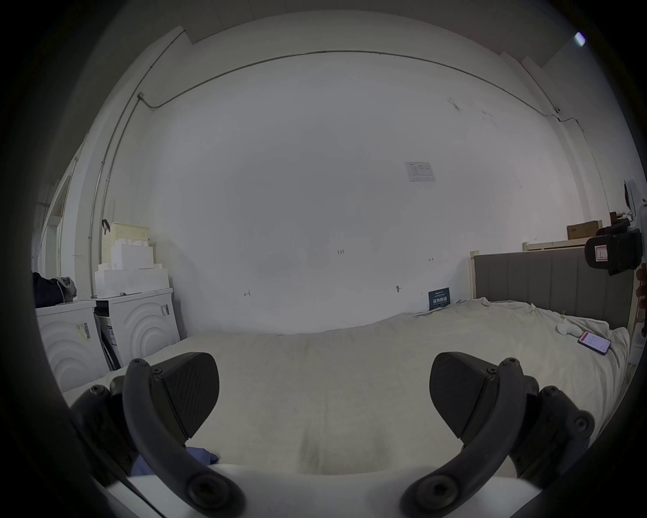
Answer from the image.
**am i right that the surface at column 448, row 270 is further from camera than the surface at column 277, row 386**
Yep

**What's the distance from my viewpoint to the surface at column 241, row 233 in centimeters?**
About 121.4 cm

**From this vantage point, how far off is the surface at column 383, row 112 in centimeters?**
About 120.8 cm

